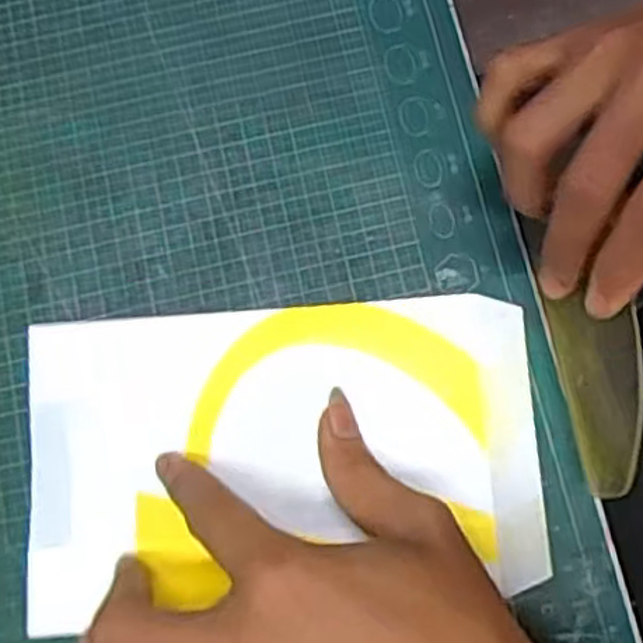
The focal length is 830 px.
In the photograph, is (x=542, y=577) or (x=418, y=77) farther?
(x=418, y=77)

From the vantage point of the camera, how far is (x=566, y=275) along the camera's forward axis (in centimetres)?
29.4

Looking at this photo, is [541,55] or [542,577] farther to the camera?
[542,577]

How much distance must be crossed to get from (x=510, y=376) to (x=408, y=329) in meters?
0.044

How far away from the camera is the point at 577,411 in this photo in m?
0.304

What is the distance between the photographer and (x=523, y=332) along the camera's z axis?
0.331m

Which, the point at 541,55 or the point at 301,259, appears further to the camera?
the point at 301,259

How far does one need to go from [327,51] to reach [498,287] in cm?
12.9

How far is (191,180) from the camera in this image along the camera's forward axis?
1.163 ft

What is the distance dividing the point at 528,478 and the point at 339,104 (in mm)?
173

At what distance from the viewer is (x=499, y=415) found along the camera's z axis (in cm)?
32.9

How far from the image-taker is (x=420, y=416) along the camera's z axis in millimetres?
331

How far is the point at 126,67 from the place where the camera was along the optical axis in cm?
36.8

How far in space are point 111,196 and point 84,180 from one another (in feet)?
0.048

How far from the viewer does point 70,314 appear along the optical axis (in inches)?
13.71

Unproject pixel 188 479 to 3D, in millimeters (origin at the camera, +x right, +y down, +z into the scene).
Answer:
(-49, 58, 316)

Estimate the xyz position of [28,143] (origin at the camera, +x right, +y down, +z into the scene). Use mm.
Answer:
(-127, -78, 366)

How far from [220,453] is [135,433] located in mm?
35

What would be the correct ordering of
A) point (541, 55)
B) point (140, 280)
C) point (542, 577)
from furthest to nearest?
1. point (140, 280)
2. point (542, 577)
3. point (541, 55)

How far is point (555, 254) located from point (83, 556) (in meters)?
0.210

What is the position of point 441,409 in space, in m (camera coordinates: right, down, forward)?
(0.048, 0.035, 0.331)

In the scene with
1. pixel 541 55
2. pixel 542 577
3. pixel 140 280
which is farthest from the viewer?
pixel 140 280

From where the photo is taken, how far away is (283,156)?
0.353 metres
